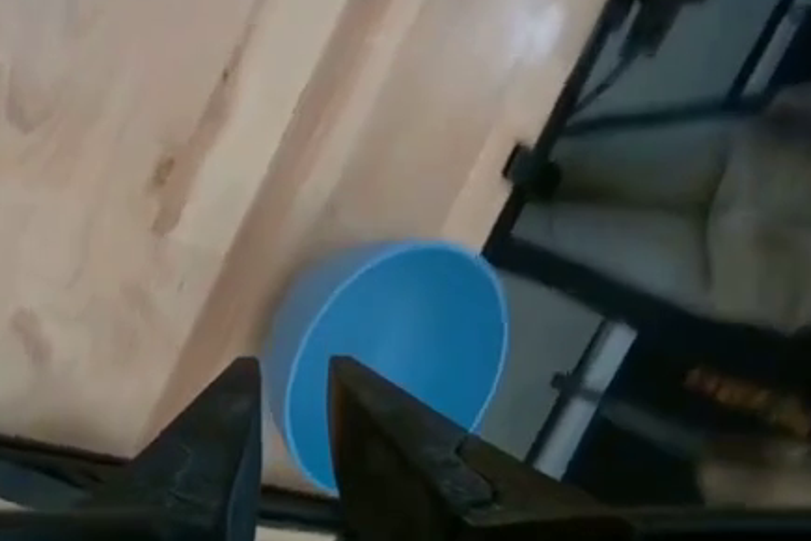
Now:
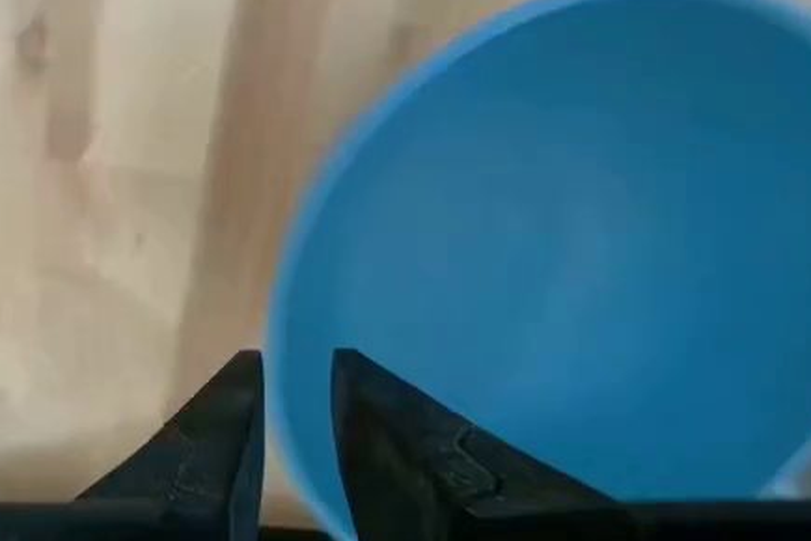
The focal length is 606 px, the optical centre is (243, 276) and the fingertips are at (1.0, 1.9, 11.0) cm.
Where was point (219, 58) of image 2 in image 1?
[250, 199]
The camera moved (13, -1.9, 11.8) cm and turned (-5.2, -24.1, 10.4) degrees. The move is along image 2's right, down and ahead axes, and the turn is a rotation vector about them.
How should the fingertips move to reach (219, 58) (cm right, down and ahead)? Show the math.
In image 1: (250, 199)
Lens distortion: small
With the camera's turn undone = (250, 199) rotated by (5.2, 24.1, -10.4) degrees = (502, 106)
Parallax in x = 502 - 219 = 283 px
Pixels from centre = 502 - 243 = 259 px
Depth = (focal length * move right - pixels from centre * move ahead) / parallax = (606 * 13 - 259 * 11.8) / 283 = (7878 - 3056.2) / 283 = 4821.8 / 283 = 17.0 cm
Right of the camera = (x - centre x) * depth / focal length = (219 - 243) * 17.0 / 606 = -0.7 cm
Down from the camera = (y - centre y) * depth / focal length = (58 - 276) * 17.0 / 606 = -6.1 cm
Offset = (right, down, depth) - fingertips = (-0.7, -6.1, 17.0) - (1.0, 1.9, 11.0) = (-1.7, -8.0, 6.0) cm
Between the fingers? no
